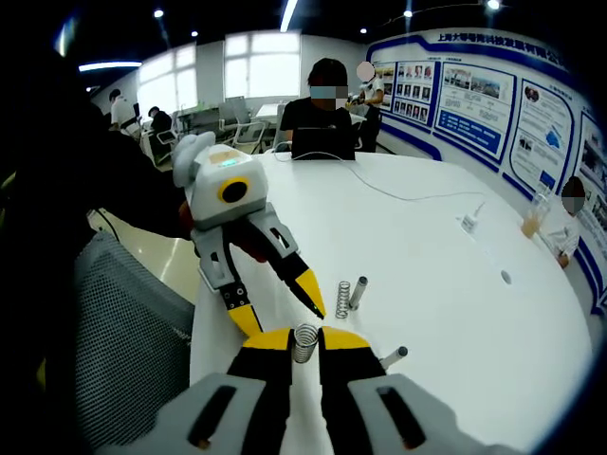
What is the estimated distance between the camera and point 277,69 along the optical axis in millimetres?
3211

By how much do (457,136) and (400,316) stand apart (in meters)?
2.70

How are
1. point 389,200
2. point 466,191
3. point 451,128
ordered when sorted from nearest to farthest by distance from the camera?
point 389,200 → point 466,191 → point 451,128

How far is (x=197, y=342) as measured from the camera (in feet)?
0.63

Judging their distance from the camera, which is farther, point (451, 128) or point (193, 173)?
point (451, 128)

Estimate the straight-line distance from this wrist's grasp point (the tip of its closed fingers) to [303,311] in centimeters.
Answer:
12.2

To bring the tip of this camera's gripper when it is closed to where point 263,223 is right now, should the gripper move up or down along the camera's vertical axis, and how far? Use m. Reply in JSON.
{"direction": "up", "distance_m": 0.072}

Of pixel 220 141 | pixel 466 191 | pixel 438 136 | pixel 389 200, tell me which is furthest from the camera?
pixel 220 141

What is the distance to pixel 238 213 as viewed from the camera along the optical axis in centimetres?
18.5

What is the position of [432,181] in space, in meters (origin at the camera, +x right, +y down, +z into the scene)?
(0.454, -0.189, 0.600)

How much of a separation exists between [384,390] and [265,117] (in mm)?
2174

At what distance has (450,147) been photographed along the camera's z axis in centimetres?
196.0

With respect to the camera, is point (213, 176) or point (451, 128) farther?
point (451, 128)

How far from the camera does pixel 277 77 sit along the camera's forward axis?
3.34m

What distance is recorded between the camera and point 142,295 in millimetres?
166

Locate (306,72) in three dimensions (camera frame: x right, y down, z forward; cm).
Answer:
(-0.5, -355.4, 333.8)

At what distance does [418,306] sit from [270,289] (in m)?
0.21

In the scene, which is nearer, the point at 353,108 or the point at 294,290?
the point at 294,290

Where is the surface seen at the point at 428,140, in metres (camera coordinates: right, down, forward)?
(1.811, -1.393, 2.348)

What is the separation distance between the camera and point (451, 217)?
1.405 ft

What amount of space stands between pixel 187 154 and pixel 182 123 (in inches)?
190.96

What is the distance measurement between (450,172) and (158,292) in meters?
1.08

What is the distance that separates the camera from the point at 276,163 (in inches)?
24.78

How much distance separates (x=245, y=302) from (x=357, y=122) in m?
2.33

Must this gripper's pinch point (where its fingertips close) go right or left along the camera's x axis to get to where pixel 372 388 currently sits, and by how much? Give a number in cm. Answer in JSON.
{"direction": "right", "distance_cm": 1.7}

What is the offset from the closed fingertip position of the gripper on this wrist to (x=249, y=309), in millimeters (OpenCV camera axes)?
(-52, 2, 29)

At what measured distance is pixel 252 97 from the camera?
3561mm
